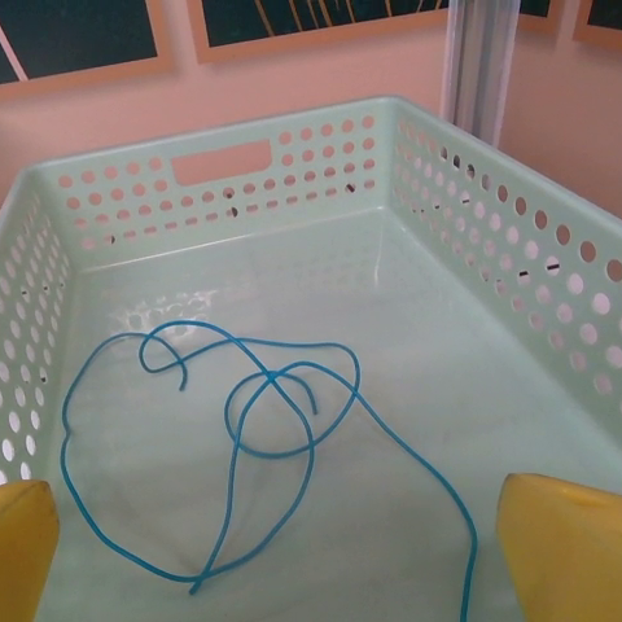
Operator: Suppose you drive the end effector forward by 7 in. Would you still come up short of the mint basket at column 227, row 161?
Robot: yes
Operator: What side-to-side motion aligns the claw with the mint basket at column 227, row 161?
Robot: For the mint basket at column 227, row 161: 1.1 in left.
